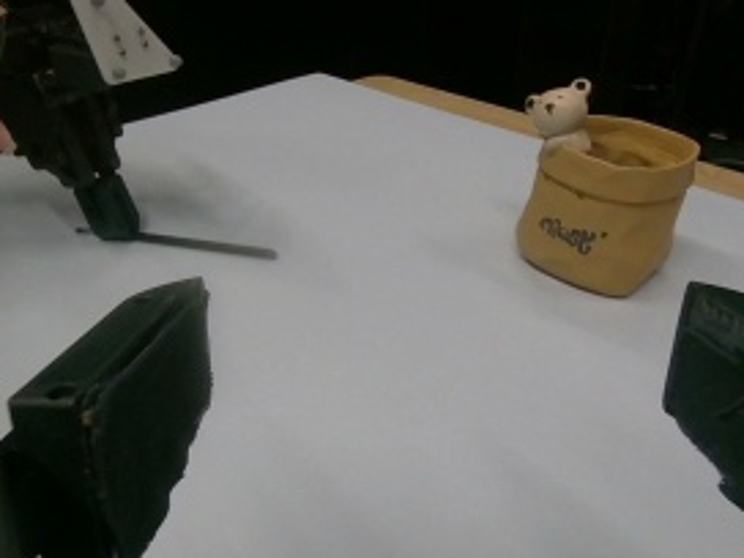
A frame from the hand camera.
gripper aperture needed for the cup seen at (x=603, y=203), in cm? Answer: around 7.6 cm
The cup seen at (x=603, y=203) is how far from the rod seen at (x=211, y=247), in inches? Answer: around 9.3 in
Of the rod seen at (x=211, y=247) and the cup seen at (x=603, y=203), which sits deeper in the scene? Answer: the rod
